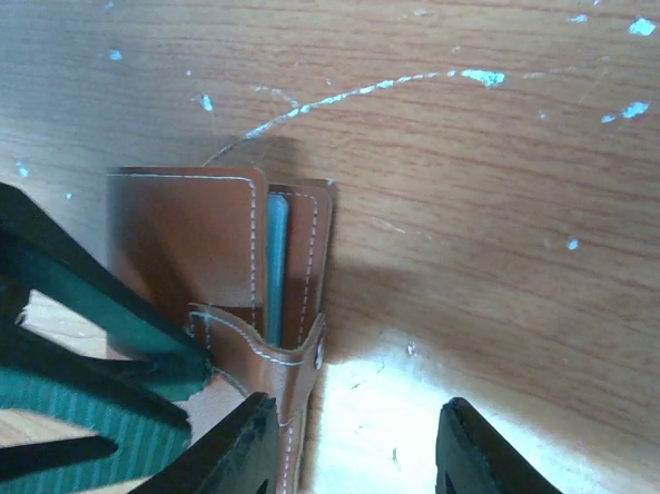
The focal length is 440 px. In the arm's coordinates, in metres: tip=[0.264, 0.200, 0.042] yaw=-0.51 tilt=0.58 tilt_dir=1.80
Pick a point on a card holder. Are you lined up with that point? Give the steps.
Card holder: pixel (186, 228)
Where the gripper would land: (409, 370)
Gap right in the image ~ -0.060 m
Gap up in the image ~ 0.042 m
Image right, in the arm's axes = (cos(yaw), sin(yaw)) = (cos(-0.51), sin(-0.51)) = (0.873, -0.488)
Image up, in the arm's axes = (-sin(yaw), cos(yaw)) = (0.488, 0.873)
Move = gap right * image right + gap up * image up = -0.060 * (0.873, -0.488) + 0.042 * (0.488, 0.873) = (-0.032, 0.066) m
New position = tip + move = (0.264, 0.200) + (-0.032, 0.066) = (0.232, 0.266) m
Distance to move = sqrt((-0.032)**2 + 0.066**2) = 0.073 m
Lined up (within 0.02 m)? 0.073 >= 0.02, so no
